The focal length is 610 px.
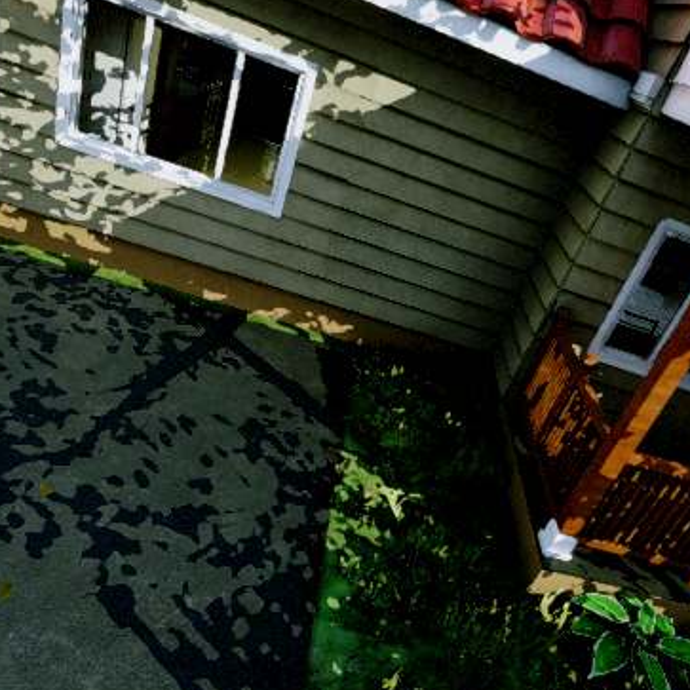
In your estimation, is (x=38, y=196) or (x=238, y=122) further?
(x=238, y=122)

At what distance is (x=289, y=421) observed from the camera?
16.8 ft

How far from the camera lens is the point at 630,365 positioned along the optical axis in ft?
17.5

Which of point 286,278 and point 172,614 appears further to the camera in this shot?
point 286,278

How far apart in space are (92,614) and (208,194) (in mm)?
3756

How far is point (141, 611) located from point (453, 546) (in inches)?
82.8

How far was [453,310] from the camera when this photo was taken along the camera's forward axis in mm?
6223

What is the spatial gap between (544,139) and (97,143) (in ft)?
13.1

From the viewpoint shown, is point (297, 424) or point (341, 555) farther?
point (297, 424)

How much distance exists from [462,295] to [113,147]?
3485 millimetres

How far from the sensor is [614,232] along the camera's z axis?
4747mm

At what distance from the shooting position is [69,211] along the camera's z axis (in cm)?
613

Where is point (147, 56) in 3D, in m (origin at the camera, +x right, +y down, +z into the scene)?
(-1.59, -2.41, 5.42)

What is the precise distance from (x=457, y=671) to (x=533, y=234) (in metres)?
3.91

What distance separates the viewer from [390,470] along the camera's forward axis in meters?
4.80

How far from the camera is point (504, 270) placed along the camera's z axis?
5.96 meters

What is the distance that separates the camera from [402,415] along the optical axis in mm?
5636

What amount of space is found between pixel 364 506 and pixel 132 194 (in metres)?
3.62

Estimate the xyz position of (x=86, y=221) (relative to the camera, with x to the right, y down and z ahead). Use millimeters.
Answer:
(-2359, -1155, 6163)

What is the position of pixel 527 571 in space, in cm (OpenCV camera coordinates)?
(131, 161, 415)

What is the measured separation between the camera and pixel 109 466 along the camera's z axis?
4.26 meters

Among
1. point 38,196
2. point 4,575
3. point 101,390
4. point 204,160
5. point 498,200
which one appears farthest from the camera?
point 204,160

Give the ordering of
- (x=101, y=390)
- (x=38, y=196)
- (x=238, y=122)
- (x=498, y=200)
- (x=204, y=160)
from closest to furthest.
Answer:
(x=101, y=390) < (x=498, y=200) < (x=38, y=196) < (x=204, y=160) < (x=238, y=122)
